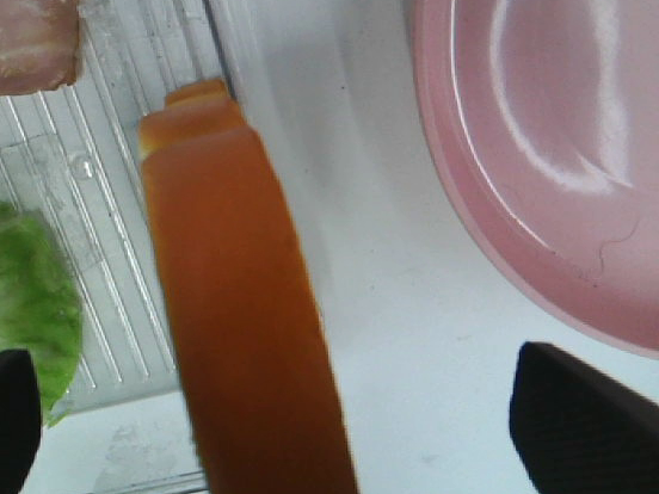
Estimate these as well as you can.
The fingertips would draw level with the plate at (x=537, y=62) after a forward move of 8.6 cm.
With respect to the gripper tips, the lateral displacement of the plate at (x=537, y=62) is 8.2 cm to the right.
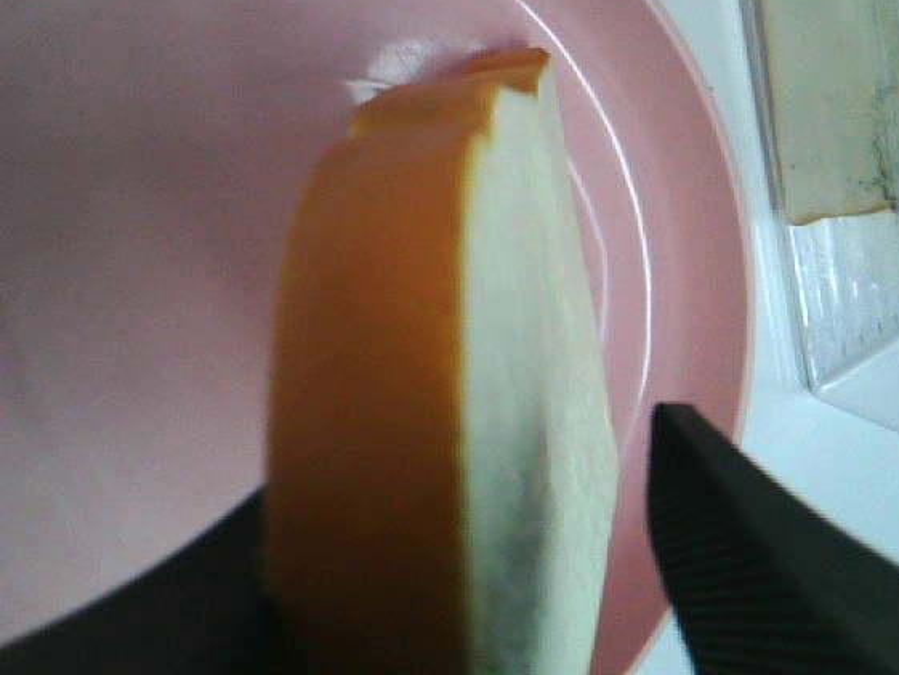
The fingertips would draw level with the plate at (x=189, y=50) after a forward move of 5.3 cm.
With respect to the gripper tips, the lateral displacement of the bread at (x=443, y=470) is 0.6 cm to the left.
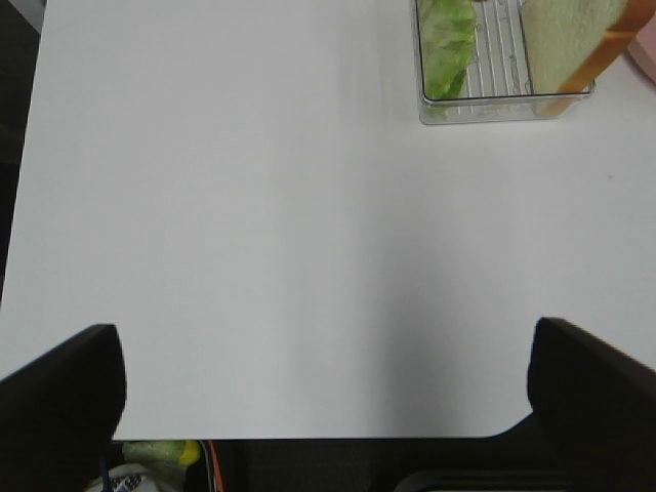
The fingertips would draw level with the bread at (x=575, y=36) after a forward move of 29.5 cm.
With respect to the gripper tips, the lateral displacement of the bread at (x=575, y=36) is 18.7 cm to the right.
